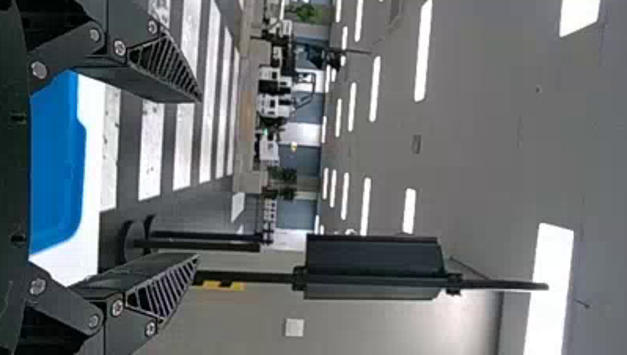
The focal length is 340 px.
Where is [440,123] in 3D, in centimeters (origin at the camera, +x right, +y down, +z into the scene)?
(136.2, -58.1, 361.8)

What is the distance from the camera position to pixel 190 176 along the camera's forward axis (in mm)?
3562

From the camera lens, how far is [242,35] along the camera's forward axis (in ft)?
19.61

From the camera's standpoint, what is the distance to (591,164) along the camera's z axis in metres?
1.79

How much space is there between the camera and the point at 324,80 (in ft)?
37.50

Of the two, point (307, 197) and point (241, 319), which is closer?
point (241, 319)

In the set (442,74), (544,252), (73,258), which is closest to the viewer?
(73,258)

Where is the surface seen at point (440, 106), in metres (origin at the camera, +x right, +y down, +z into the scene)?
(1.372, -0.772, 3.644)

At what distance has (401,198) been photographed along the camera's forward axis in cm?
463.4

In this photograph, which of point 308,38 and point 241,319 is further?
point 308,38

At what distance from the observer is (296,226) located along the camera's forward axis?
11520 millimetres

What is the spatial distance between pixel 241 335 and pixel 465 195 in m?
2.19

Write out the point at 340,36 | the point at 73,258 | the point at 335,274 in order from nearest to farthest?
the point at 73,258 < the point at 335,274 < the point at 340,36

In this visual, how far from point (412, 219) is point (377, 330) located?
2.06 m

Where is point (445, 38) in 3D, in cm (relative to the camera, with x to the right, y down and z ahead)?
(141.2, -149.0, 360.3)

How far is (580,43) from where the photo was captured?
1.91 meters

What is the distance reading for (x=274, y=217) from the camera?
35.624ft

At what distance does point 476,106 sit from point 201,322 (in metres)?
2.78

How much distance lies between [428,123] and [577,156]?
209.4cm

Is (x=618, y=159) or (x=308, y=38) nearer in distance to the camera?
(x=618, y=159)

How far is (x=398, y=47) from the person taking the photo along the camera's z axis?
512.0 cm

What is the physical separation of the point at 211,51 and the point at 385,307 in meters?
3.33

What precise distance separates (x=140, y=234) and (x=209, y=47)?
2.46m
